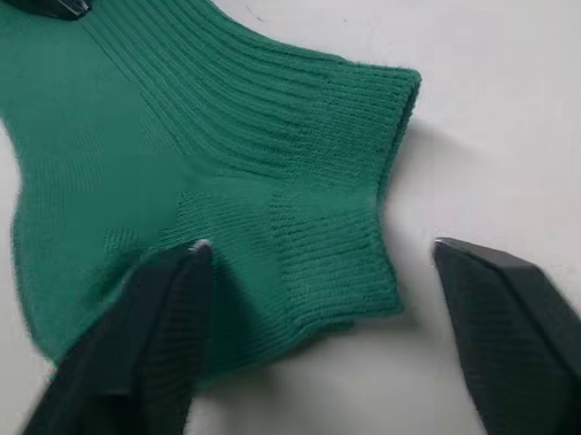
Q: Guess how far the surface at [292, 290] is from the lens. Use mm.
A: 100 millimeters.
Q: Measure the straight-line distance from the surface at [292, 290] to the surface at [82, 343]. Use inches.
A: They're about 2 inches apart.
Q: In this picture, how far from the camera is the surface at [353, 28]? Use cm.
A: 15 centimeters from the camera.
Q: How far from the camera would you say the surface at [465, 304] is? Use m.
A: About 0.09 meters.
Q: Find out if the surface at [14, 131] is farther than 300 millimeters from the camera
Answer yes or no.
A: No
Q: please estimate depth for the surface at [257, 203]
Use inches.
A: Close to 4 inches.
